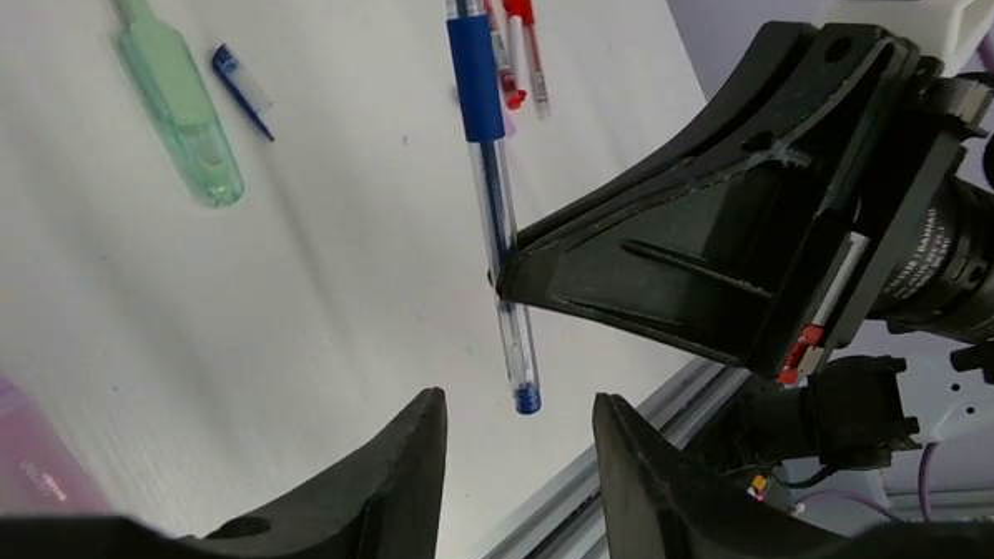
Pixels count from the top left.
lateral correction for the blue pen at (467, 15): left
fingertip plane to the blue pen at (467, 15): 7.0 cm
